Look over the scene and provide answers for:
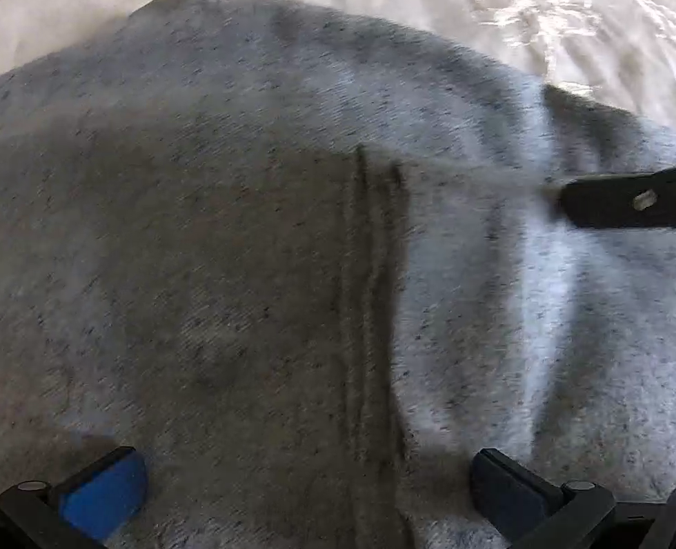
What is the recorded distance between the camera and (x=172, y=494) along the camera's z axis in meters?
0.129

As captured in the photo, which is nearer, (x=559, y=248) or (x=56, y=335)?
(x=56, y=335)

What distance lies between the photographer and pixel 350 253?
0.526 feet

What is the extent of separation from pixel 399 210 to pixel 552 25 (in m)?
0.163

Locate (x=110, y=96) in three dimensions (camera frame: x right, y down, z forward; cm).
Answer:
(-9.0, -7.4, 18.3)

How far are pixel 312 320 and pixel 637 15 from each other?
11.37 inches

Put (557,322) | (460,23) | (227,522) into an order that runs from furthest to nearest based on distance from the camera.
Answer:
(460,23) → (557,322) → (227,522)

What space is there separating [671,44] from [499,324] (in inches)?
10.00

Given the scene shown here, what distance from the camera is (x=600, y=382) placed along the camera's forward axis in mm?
155

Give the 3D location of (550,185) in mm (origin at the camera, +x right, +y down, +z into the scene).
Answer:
(80, -35, 179)

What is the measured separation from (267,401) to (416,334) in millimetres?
47

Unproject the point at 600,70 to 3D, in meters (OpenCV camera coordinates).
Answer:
(0.134, -0.108, 0.222)

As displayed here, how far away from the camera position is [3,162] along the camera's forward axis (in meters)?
0.169

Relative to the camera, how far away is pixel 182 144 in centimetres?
17.7

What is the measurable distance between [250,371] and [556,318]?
0.101 meters

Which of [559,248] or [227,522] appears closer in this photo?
[227,522]

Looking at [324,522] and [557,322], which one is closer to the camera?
[324,522]

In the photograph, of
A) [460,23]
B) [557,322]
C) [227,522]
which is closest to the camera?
[227,522]

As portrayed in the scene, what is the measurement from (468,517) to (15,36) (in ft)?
0.900

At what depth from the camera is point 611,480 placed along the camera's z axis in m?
0.142

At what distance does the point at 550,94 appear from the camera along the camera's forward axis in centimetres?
20.5

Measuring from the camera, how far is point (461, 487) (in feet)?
0.434

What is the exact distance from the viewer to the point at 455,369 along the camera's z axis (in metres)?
0.144
